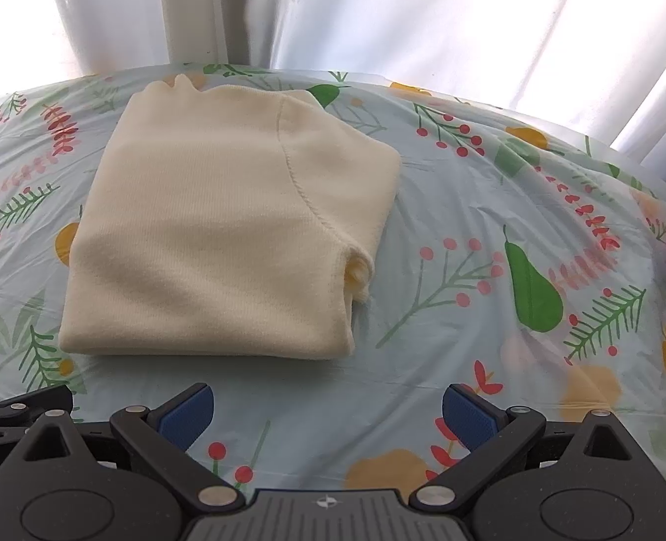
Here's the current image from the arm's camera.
For this image, determine the depth of the spot at pixel (315, 200). No need to be exact. Estimated at 25cm.
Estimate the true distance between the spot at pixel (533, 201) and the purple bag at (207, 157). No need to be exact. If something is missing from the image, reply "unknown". unknown
Distance from the light blue cloth at (496, 362) to the spot at pixel (228, 161)? No need to be exact. If something is missing from the image, reply "unknown". approx 24cm
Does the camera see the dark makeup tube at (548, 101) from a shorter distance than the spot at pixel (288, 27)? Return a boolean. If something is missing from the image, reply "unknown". unknown
